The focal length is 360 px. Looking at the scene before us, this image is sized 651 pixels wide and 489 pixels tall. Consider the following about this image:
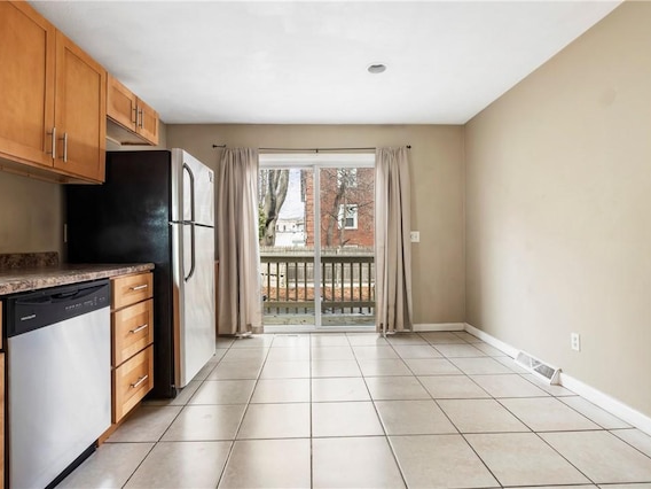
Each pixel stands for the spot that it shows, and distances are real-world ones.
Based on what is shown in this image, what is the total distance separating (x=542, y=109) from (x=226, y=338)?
3.70m

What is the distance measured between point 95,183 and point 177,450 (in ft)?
5.70

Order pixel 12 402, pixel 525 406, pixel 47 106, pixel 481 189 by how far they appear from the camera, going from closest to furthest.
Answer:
pixel 12 402 → pixel 47 106 → pixel 525 406 → pixel 481 189

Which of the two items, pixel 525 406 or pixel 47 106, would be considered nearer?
pixel 47 106

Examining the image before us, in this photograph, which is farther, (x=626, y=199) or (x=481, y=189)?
(x=481, y=189)

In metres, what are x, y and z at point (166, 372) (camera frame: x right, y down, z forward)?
(-1.09, 0.87, 2.46)

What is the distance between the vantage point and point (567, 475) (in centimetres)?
166

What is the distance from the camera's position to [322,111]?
3795 millimetres

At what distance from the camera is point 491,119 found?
12.0ft

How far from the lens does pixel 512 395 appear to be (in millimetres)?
2524

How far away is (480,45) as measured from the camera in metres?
2.53

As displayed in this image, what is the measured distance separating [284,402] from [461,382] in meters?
1.33

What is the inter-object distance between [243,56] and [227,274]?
229cm

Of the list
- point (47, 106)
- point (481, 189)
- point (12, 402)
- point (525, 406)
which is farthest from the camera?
point (481, 189)

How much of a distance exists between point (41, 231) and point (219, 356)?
1.78 m

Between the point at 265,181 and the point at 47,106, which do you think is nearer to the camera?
the point at 47,106

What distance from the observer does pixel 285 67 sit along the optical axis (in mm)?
2798

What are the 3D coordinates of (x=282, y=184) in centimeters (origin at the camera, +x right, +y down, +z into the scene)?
(-53, -74, 444)

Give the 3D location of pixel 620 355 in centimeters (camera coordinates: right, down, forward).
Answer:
(175, 66, 220)

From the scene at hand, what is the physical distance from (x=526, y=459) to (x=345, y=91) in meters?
2.94

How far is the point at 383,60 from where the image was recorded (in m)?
2.71

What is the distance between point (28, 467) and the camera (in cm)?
135

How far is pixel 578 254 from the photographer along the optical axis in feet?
8.25
